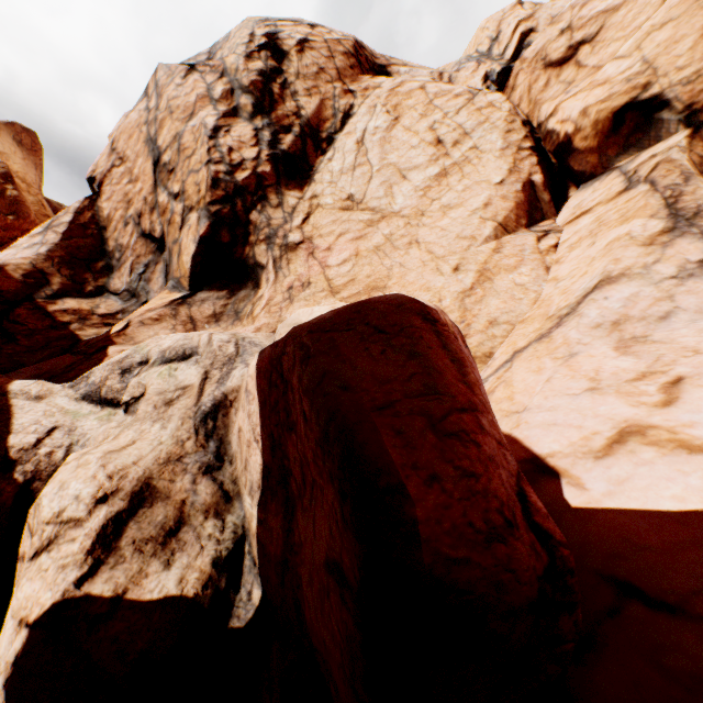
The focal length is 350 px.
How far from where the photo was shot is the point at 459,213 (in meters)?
12.6

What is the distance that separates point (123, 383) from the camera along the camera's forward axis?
8.06 meters

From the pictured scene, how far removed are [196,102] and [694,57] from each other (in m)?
19.3

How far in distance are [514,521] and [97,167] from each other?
2816 centimetres

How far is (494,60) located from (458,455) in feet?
81.1

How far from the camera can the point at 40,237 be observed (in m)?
18.5

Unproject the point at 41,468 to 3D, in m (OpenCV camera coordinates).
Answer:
(-5.98, 2.25, 6.77)

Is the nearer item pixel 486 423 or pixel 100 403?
pixel 486 423

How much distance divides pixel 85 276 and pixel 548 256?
21.6 meters

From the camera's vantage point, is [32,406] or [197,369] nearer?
[197,369]

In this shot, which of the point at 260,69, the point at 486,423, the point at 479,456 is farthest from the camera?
the point at 260,69

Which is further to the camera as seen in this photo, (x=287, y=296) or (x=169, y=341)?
(x=287, y=296)

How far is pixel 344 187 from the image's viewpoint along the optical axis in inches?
618

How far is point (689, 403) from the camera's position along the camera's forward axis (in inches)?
184

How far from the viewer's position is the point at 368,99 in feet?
58.2

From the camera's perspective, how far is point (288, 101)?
17562 millimetres

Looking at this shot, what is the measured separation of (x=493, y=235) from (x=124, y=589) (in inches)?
486

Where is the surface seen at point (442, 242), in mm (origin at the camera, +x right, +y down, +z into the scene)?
(3108, -3748, 12055)

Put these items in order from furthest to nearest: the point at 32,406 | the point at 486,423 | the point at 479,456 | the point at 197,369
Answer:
the point at 32,406, the point at 197,369, the point at 486,423, the point at 479,456

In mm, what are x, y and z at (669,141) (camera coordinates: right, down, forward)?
(9139, -6045, 10102)

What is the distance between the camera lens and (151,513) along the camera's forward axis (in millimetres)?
4465

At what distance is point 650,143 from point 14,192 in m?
54.7

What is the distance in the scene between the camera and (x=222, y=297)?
15.0 metres
